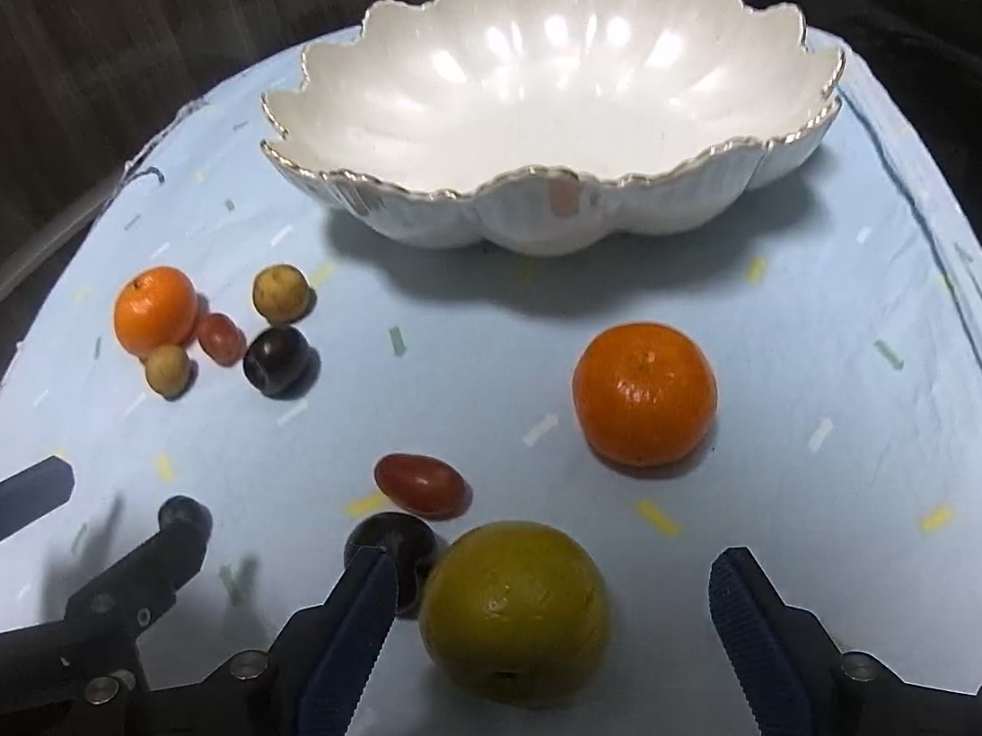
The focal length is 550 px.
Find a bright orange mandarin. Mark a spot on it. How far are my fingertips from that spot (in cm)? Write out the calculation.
Where the fingertips would meet: pixel (557, 555), depth ≈ 12.9 cm
Bright orange mandarin: pixel (646, 395), depth ≈ 15.5 cm
Ahead = object depth − fingertip depth = 15.5 − 12.9 = 2.6 cm
Right of the fingertips ≈ 2.5 cm
Down from the fingertips ≈ -3.9 cm
Distance = √(ahead² + right² + down²) = √(2.6² + 2.5² + (-3.9)²) = 5.3 cm
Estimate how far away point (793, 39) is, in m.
0.23
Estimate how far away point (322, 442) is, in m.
0.19
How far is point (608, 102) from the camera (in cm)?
28.8
